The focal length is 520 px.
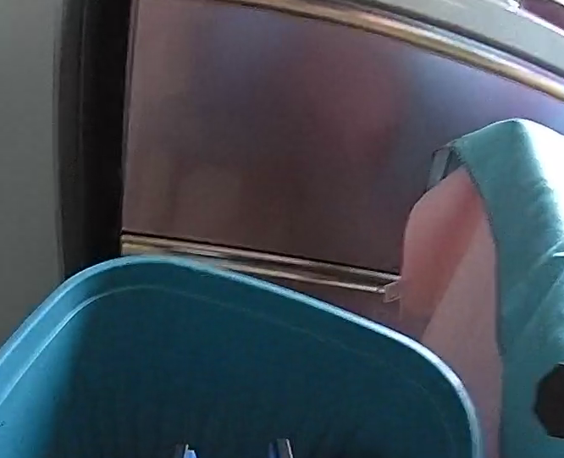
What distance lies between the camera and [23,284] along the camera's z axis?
0.53 metres

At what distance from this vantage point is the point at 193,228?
623 mm

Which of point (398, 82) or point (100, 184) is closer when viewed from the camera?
point (398, 82)

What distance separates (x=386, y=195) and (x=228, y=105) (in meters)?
0.21

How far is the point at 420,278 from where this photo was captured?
48.8cm

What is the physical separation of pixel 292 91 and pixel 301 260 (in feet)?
0.72

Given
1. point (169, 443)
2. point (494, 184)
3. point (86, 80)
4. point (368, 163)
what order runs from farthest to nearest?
1. point (368, 163)
2. point (86, 80)
3. point (494, 184)
4. point (169, 443)

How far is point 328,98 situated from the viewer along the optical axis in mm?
534

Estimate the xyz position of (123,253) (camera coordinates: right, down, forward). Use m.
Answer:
(-0.199, 0.028, 0.636)

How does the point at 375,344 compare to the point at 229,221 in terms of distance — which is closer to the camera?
the point at 375,344

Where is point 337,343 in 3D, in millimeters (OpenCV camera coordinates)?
(25, 51, 230)

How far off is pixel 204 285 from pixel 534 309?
6.17 inches

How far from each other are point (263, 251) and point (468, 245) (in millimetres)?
291

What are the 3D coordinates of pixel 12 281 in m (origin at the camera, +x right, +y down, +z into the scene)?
(-0.300, 0.050, 0.527)

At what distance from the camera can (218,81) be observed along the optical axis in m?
0.52

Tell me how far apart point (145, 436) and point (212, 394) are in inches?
2.02

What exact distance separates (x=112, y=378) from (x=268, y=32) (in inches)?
14.70

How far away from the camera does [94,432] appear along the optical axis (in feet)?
0.80

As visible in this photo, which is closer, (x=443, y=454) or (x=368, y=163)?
(x=443, y=454)

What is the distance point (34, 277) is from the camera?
52.6 cm

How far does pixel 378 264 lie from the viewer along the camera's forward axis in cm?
66.2

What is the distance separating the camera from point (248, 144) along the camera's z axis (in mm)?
561

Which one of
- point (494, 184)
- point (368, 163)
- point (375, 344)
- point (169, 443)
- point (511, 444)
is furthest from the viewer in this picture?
point (368, 163)
